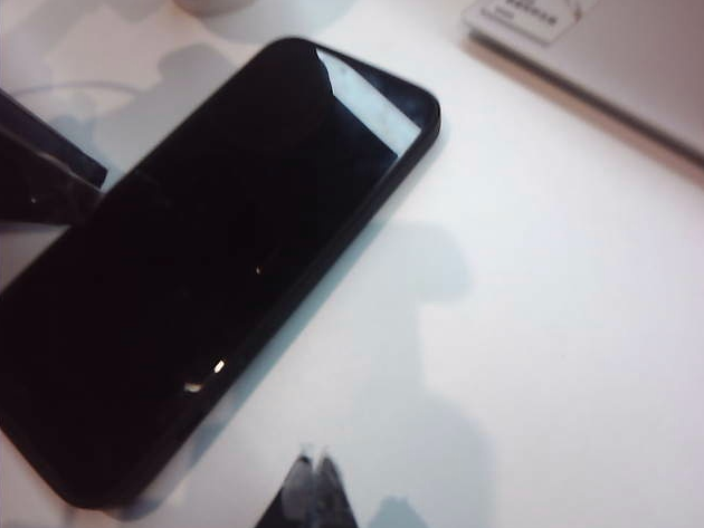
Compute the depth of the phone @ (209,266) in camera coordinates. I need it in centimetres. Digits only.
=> 15.5
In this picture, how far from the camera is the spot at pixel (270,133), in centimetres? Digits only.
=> 17.7
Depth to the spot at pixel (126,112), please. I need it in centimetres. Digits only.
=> 20.8
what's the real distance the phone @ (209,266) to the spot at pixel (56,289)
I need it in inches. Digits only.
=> 2.0
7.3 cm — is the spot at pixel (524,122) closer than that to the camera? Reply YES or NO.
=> NO
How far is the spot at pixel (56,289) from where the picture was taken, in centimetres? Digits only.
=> 16.1
